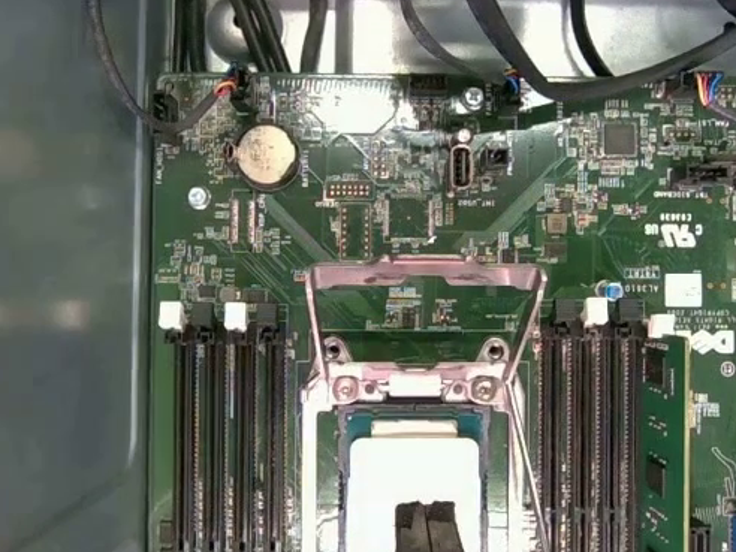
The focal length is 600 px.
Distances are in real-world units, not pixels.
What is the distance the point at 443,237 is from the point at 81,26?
0.125 metres

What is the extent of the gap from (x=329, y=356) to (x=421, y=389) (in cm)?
3.3

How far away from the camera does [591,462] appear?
0.654 feet

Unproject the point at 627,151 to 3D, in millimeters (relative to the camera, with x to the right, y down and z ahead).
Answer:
(92, -44, 206)

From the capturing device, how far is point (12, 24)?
5.20 inches

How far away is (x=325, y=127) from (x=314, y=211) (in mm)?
30

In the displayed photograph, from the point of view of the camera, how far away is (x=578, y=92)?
0.194 meters

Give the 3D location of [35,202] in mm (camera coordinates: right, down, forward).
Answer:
(-78, -17, 142)

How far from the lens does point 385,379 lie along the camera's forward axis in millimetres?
199

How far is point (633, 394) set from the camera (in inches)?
7.79

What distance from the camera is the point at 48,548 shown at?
0.149 metres

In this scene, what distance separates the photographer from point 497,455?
201 millimetres

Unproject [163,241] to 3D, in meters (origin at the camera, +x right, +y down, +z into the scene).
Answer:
(-0.070, -0.012, 0.207)

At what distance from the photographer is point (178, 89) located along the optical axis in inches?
8.24

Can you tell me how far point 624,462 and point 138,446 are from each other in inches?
6.49

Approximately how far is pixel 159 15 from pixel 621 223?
18.1cm

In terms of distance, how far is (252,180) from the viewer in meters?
0.202

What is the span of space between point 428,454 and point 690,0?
0.196 meters
